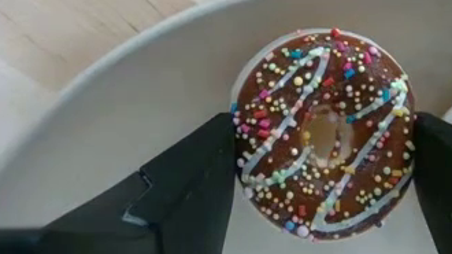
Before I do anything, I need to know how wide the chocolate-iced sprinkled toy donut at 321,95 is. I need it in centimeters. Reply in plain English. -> Width-wise, the chocolate-iced sprinkled toy donut at 321,95 comes in at 3.8 cm.
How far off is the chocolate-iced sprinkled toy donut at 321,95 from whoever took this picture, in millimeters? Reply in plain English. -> The range from the camera to the chocolate-iced sprinkled toy donut at 321,95 is 96 mm.
